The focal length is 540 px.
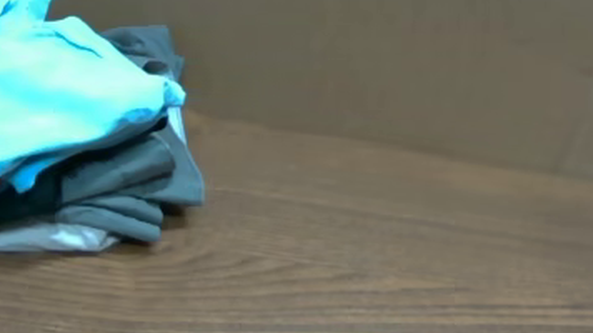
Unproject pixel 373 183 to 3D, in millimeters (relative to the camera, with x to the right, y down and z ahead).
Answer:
(77, 18, 535)

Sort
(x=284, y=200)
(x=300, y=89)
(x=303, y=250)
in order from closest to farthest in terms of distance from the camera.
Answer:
1. (x=303, y=250)
2. (x=284, y=200)
3. (x=300, y=89)

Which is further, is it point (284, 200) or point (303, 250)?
point (284, 200)

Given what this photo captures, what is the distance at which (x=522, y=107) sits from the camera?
2.000 feet

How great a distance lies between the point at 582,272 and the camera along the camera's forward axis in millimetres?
463

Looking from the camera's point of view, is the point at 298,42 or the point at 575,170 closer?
the point at 298,42

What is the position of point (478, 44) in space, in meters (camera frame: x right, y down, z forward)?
(0.191, -0.128, 0.573)

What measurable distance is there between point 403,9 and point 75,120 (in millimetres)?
357

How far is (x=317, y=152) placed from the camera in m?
0.57

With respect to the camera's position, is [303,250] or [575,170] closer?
[303,250]

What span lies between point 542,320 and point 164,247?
28.2 centimetres

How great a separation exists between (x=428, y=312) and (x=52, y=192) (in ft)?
0.86

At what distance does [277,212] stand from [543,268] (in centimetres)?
23.3

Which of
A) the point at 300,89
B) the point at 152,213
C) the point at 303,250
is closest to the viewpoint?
the point at 152,213

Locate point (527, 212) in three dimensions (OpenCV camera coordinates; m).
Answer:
(0.234, 0.047, 0.544)

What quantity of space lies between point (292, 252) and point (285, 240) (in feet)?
0.05

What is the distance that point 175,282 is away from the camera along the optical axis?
0.35 meters

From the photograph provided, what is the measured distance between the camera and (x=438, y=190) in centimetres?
55.1

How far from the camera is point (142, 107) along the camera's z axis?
0.34m

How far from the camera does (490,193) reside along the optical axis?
22.32 inches

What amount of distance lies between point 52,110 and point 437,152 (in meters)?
0.44

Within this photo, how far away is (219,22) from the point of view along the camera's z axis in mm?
559

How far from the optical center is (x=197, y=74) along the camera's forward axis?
58.6 centimetres
